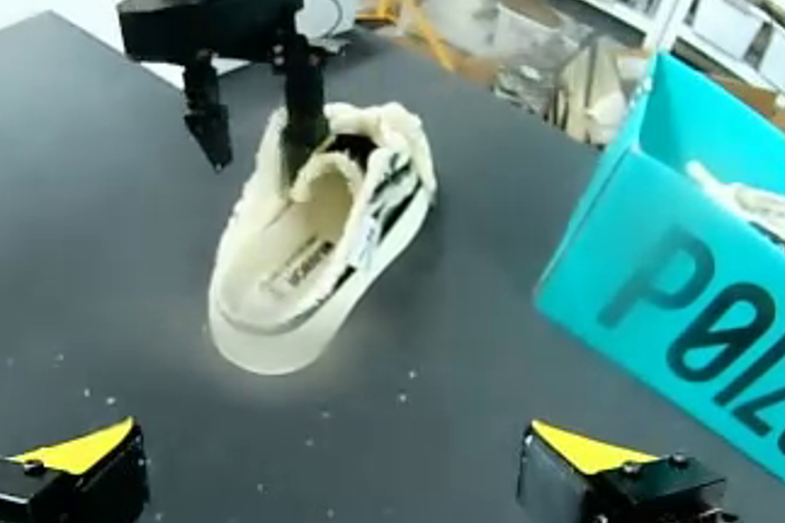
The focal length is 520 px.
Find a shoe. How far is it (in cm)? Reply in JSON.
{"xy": [300, 225], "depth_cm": 33.0}
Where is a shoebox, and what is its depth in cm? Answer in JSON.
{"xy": [749, 336], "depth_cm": 26.2}
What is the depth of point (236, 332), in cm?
29.2
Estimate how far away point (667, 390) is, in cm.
32.7
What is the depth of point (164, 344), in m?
0.310
